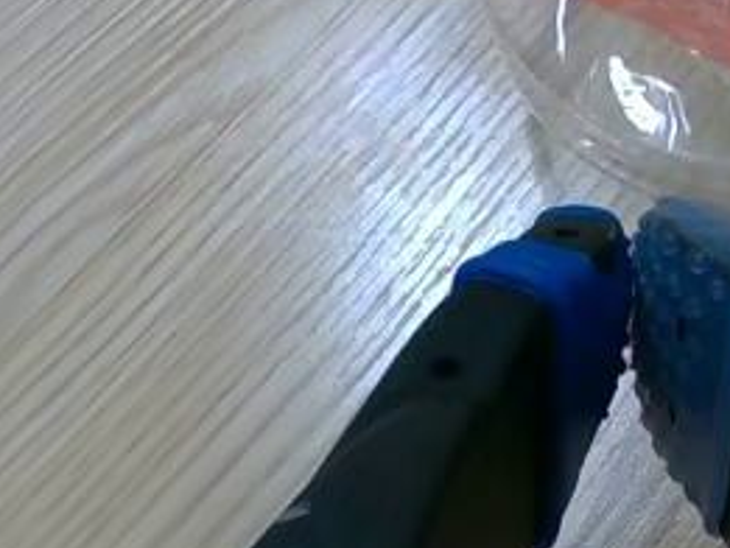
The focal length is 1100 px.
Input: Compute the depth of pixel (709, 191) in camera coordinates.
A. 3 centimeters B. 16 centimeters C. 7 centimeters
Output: B
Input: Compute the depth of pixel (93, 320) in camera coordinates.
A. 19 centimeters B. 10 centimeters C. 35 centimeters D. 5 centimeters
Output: A
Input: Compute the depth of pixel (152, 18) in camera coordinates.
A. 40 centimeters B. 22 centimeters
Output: B
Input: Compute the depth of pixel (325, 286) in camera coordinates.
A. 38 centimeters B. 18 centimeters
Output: B
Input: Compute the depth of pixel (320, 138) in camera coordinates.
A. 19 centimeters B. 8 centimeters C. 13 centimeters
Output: A
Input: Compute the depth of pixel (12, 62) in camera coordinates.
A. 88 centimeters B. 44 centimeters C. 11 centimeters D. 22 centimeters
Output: D
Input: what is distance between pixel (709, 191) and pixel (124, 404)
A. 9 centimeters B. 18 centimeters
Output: A
